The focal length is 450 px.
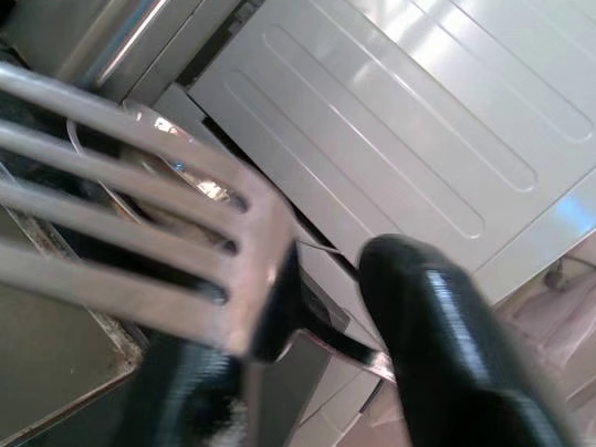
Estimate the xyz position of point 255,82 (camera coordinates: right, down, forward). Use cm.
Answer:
(-6.0, -19.8, 61.5)

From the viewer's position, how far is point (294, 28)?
0.606 m

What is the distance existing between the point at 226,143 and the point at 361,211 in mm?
215

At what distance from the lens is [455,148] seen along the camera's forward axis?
0.575 m

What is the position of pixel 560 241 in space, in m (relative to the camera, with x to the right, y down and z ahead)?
(0.326, 0.023, 0.550)

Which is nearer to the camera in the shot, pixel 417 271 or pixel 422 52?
pixel 417 271

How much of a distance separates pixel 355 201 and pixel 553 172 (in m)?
0.247

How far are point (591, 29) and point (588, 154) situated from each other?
0.150 meters

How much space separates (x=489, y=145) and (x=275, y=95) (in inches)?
11.46

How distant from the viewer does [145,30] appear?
358mm

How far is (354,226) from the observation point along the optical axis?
23.73 inches

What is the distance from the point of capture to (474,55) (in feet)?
1.853

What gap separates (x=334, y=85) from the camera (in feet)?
1.970

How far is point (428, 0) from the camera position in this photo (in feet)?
1.884

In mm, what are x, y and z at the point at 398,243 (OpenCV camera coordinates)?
(20, 4, 87)

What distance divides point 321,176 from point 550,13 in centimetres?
34.5

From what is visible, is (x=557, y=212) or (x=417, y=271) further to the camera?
(x=557, y=212)

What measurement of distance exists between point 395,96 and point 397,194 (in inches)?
5.13

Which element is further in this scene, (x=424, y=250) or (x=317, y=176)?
(x=317, y=176)

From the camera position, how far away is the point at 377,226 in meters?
0.598

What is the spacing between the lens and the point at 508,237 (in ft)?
1.847
